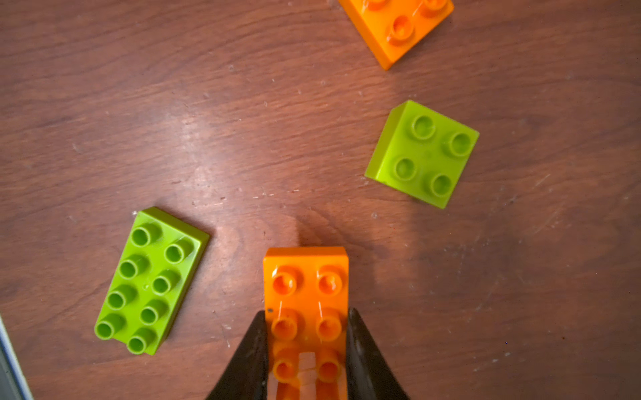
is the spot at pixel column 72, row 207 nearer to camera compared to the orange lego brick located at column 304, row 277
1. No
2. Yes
1. No
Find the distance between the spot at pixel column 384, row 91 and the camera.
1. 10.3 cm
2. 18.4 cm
1. 10.3 cm
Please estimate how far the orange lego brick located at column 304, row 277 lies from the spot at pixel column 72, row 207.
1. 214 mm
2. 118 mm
2. 118 mm
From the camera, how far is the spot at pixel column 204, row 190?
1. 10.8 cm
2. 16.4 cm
1. 10.8 cm
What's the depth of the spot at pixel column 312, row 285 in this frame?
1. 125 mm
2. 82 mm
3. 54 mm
2. 82 mm
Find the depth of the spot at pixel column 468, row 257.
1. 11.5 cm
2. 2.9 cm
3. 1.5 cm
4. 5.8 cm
1. 11.5 cm
